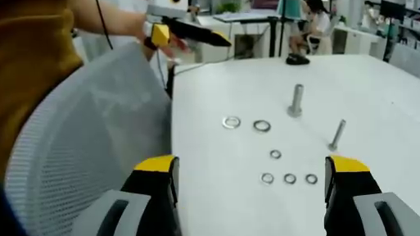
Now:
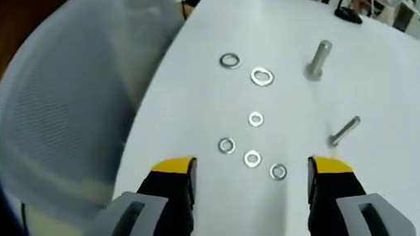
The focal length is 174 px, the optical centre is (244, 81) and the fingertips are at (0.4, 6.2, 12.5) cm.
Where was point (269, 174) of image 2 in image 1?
[305, 182]
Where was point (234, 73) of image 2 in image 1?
[239, 130]
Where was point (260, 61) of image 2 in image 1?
[253, 115]
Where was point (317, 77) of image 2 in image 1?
[299, 113]
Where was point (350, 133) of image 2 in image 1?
[342, 133]
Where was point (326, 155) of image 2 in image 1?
[337, 155]
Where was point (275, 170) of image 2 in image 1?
[308, 178]
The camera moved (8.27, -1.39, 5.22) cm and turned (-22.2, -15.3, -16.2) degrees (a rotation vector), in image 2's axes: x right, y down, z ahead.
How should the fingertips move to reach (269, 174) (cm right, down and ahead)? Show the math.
Same point in image 1: (305, 182)
Lens distortion: noticeable, but triangulation still works here
With the camera's turn undone = (305, 182) rotated by (22.2, 15.3, 16.2) degrees = (327, 130)
Parallax in x = 327 − 269 = 58 px
Pixels from centre = 327 − 244 = 83 px
Depth = (focal length × move right − pixels from centre × move ahead) / parallax = (174 × 8.27 − 83 × 5.22) / 58 = (1438.98 − 433.26) / 58 = 1005.72 / 58 = 17.3 cm
Right of the camera ≈ 2.8 cm
Down from the camera ≈ 10.2 cm
From the fingertips = (right, down, depth) − fingertips = (2.8, 10.2, 17.3) − (0.4, 6.2, 12.5) = (2.4, 4.0, 4.8) cm
Is that point where the fingertips would close? no
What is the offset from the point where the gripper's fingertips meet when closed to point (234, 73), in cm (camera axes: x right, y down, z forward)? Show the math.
Same point in image 1: (239, 130)
Lens distortion: small
With the camera's turn undone = (239, 130) rotated by (22.2, 15.3, 16.2) degrees = (282, 65)
Parallax in x = 282 − 234 = 48 px
Pixels from centre = 282 − 244 = 38 px
Depth = (focal length × move right − pixels from centre × move ahead) / parallax = (174 × 8.27 − 38 × 5.22) / 48 = (1438.98 − 198.36) / 48 = 1240.62 / 48 = 25.8 cm
Right of the camera = (x − centre x) × depth / focal length = (234 − 244) × 25.8 / 174 = -1.5 cm
Down from the camera = (y − centre y) × depth / focal length = (73 − 81) × 25.8 / 174 = -1.2 cm
From the fingertips = (right, down, depth) − fingertips = (-1.5, -1.2, 25.8) − (0.4, 6.2, 12.5) = (-1.9, -7.4, 13.3) cm
Is that point where the fingertips would close? no
